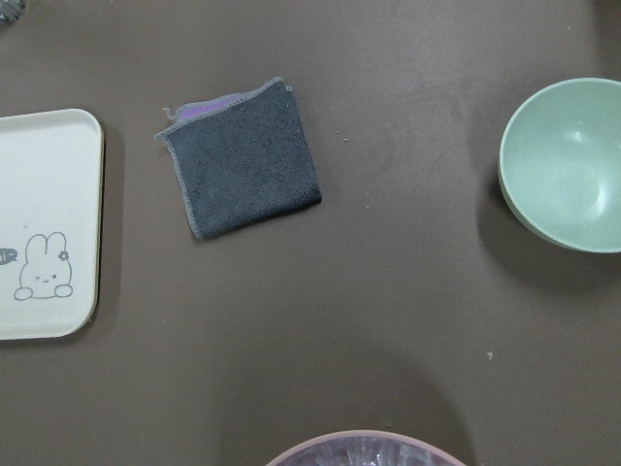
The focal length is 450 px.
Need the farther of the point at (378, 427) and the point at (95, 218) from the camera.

The point at (95, 218)

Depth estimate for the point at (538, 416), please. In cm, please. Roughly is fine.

34 centimeters

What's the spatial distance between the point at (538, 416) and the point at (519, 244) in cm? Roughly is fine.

14 centimeters

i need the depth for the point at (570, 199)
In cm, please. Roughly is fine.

36 centimeters

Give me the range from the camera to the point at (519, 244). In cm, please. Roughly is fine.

37 centimeters

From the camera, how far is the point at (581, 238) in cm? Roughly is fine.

35 centimeters

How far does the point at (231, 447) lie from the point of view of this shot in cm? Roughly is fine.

37 centimeters

